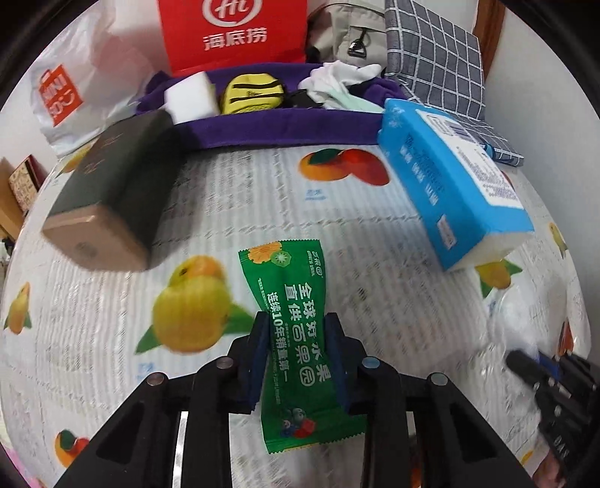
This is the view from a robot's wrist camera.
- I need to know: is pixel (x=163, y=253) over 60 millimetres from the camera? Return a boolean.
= true
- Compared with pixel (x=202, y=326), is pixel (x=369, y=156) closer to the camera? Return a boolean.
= false
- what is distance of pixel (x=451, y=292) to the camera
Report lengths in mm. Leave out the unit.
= 140
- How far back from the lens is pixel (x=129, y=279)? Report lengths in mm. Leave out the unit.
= 135
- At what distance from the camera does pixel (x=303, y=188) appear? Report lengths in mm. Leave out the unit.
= 178
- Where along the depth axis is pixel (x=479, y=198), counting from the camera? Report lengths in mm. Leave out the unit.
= 109
